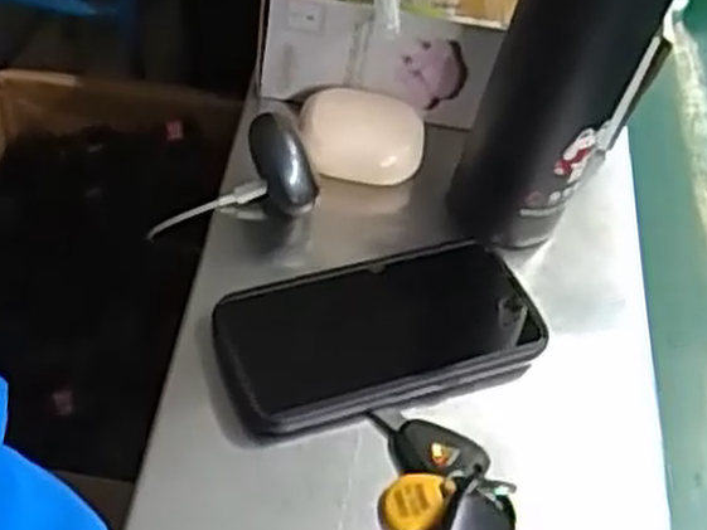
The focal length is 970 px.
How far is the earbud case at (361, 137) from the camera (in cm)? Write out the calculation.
Edges: (300, 136), (424, 136)
Physical size ≈ 7.4 cm
Size in pixels = 424 − 300 = 124 px
Distance = focal length × physical size ÷ size in pixels = 970 × 7.4 ÷ 124 = 57.9 cm
